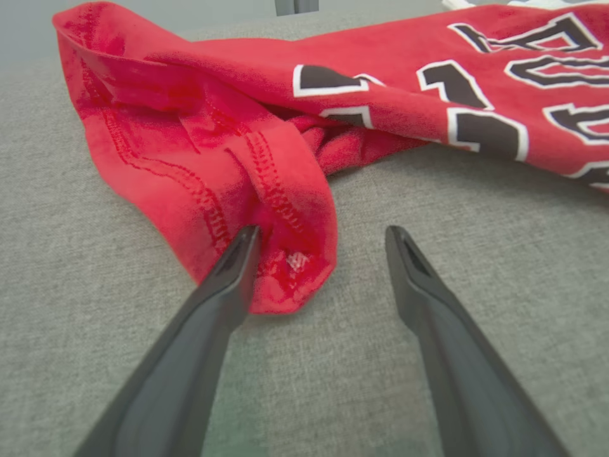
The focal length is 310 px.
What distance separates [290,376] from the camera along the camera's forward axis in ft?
0.302

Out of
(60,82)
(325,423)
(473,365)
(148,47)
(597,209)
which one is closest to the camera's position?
(473,365)

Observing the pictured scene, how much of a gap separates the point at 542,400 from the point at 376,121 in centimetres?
10.2

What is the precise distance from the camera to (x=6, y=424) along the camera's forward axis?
0.297 feet

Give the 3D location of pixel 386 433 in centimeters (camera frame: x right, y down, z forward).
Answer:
(2.2, 5.5, 8.3)

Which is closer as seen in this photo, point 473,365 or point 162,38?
point 473,365

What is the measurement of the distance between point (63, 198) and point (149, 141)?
0.047m

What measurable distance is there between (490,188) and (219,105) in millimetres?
118

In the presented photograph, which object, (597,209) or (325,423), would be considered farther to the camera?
(597,209)

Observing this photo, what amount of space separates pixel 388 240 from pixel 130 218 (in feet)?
0.343

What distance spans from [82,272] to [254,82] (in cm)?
9.8

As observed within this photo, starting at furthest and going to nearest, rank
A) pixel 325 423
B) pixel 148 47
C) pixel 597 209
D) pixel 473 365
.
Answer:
pixel 148 47
pixel 597 209
pixel 325 423
pixel 473 365

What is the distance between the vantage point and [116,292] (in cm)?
11.1

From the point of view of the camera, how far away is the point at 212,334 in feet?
0.231

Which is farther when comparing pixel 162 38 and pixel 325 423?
pixel 162 38

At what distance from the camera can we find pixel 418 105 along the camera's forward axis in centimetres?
10.7

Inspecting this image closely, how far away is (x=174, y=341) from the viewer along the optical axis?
0.066 metres

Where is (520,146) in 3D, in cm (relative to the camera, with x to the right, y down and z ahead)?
(7.5, -2.8, 10.1)

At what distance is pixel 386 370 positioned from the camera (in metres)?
0.090

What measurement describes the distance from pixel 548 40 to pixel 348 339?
17.3 cm

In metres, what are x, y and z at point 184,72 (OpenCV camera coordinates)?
(-0.051, -0.067, 0.129)

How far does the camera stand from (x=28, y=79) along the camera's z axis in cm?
22.8

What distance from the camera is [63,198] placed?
0.140 metres
